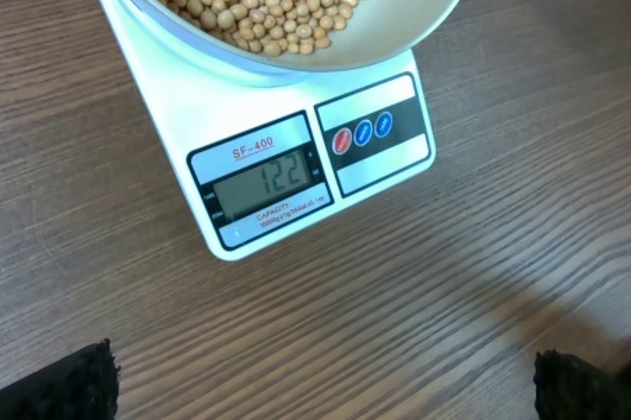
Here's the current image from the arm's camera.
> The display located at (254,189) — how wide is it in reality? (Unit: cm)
roughly 2.0 cm
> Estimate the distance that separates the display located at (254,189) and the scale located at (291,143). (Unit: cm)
roughly 3.1 cm
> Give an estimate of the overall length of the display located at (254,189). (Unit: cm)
roughly 5.0 cm
